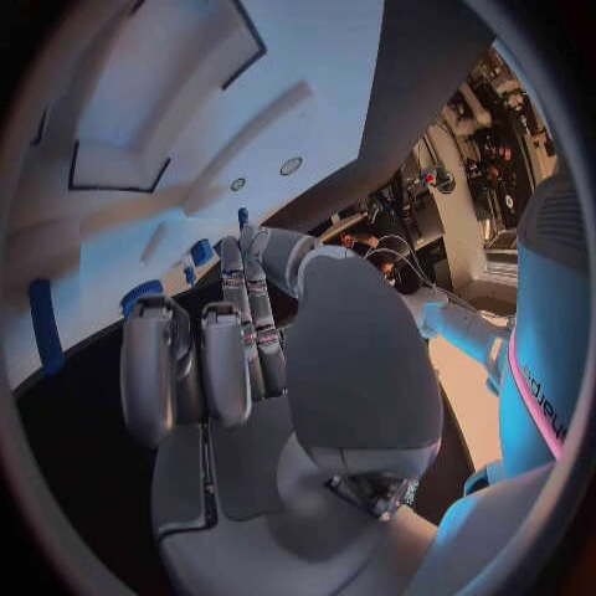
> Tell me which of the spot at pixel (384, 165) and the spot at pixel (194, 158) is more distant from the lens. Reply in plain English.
As for the spot at pixel (384, 165) and the spot at pixel (194, 158), the farther away is the spot at pixel (384, 165).
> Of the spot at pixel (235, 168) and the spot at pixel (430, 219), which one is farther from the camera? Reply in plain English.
Depth comparison of the spot at pixel (430, 219) and the spot at pixel (235, 168): the farther is the spot at pixel (430, 219).
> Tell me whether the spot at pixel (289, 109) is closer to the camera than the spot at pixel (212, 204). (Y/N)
Y
